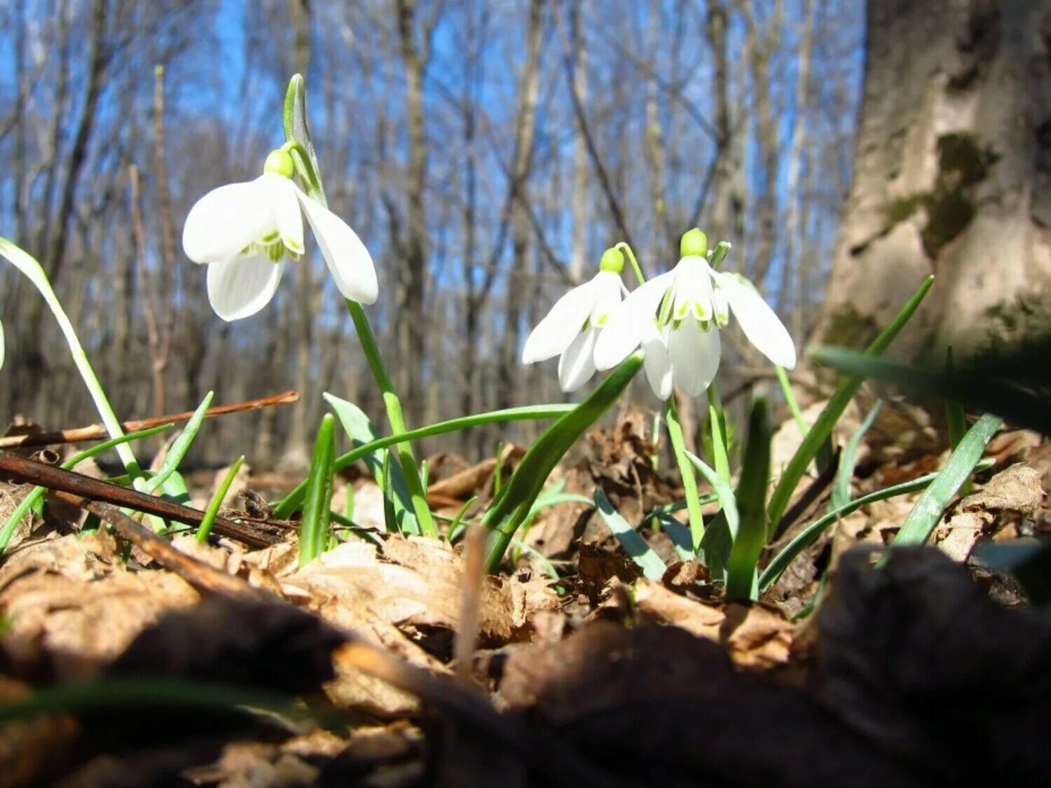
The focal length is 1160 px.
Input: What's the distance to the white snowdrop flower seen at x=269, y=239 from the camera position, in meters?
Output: Approx. 0.227 m.
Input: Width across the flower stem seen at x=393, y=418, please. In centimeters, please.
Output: Approx. 0.3 cm.
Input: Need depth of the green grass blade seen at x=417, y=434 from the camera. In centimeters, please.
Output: Approx. 22.7 cm.
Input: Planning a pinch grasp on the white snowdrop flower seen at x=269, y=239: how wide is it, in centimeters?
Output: Approx. 3.6 cm.
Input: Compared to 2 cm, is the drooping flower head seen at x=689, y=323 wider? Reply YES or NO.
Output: YES.
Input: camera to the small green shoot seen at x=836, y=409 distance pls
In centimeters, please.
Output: Approx. 19.4 cm.
